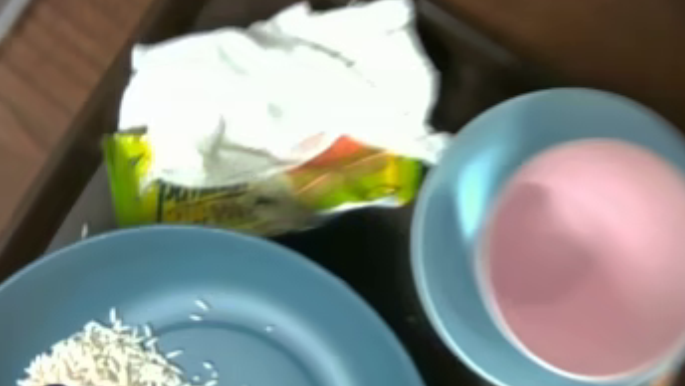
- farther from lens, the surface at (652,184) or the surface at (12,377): The surface at (12,377).
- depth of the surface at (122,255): 10.2 in.
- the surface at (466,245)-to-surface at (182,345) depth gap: 1.6 in.
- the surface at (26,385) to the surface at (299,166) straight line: 5.8 in.
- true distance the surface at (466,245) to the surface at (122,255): 5.3 in.
